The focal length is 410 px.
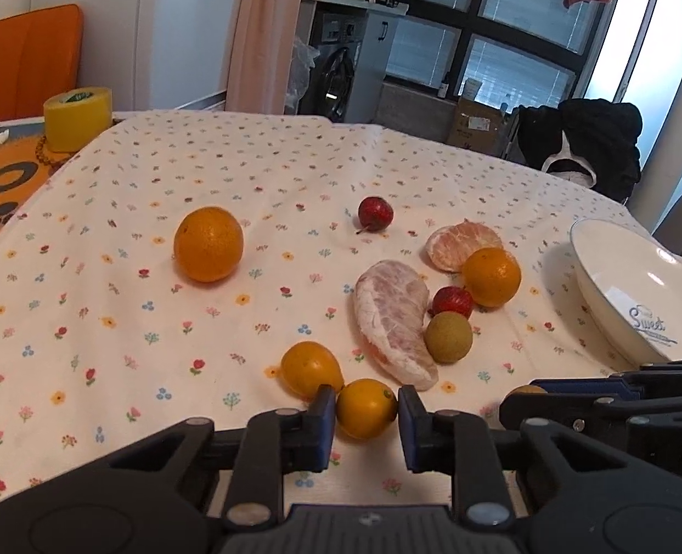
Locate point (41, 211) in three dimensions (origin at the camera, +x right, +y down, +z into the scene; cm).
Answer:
(-22.0, -5.1, 23.7)

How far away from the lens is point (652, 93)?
1125 mm

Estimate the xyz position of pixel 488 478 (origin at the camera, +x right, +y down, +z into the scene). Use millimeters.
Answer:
(27, 38, 67)

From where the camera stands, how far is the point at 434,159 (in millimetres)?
427

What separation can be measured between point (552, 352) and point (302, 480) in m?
0.165

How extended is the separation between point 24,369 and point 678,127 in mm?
1521

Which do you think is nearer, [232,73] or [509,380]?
[509,380]

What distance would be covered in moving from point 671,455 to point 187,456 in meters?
0.133

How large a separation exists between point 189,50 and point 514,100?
7.611ft

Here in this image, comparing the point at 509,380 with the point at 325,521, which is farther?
the point at 509,380

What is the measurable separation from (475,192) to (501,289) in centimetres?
18.8

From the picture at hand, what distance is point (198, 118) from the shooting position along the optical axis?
0.435 meters

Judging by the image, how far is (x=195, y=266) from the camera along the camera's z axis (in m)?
0.209

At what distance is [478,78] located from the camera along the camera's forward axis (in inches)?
95.99

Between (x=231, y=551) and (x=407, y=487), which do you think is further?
(x=407, y=487)

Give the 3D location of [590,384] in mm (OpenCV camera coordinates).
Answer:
(111, 47, 153)

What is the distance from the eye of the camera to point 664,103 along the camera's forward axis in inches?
39.13

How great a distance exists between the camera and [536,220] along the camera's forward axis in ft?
1.241

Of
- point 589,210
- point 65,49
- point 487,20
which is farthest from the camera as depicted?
point 487,20

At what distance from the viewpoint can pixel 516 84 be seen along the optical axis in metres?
2.372

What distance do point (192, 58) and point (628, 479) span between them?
42.50 inches

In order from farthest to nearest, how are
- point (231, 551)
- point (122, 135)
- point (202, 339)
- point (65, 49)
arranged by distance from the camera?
point (65, 49)
point (122, 135)
point (202, 339)
point (231, 551)

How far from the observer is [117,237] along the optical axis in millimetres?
228
